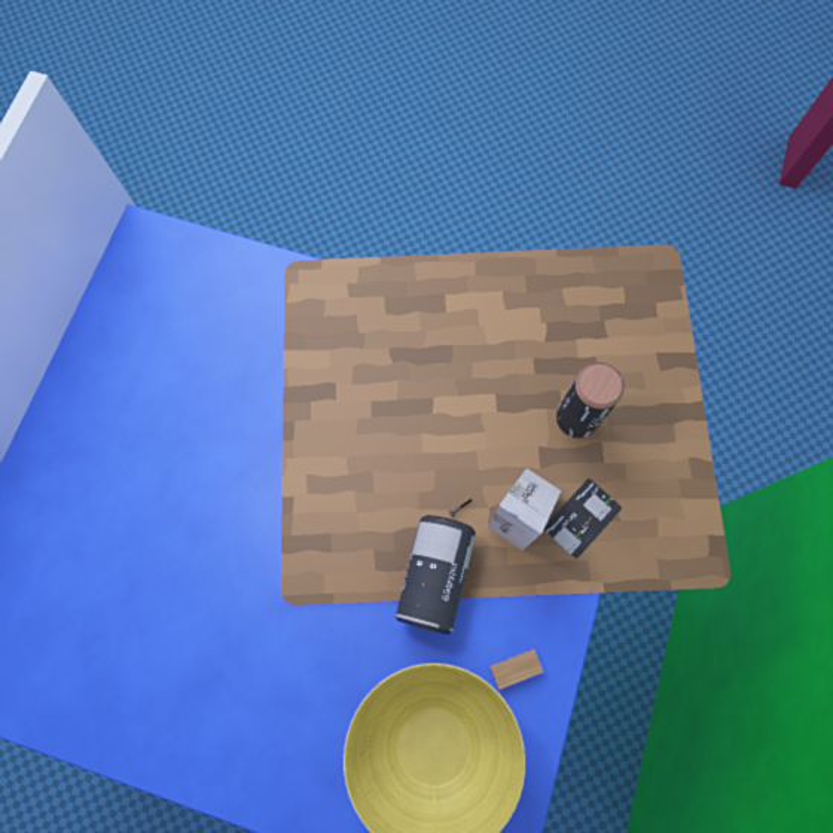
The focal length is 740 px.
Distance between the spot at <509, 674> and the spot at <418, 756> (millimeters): 134
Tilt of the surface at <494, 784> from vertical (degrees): 36
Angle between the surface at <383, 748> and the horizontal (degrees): 42
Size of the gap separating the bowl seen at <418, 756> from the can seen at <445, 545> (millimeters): 34
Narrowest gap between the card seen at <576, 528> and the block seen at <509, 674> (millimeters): 116
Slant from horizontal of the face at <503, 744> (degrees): 57
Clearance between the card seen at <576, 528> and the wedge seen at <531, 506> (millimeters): 6
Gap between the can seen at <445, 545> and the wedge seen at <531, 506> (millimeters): 20
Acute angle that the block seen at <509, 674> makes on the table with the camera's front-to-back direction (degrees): 73
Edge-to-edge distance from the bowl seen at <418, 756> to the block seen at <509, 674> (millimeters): 30
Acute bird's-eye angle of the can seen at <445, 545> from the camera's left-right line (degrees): 75
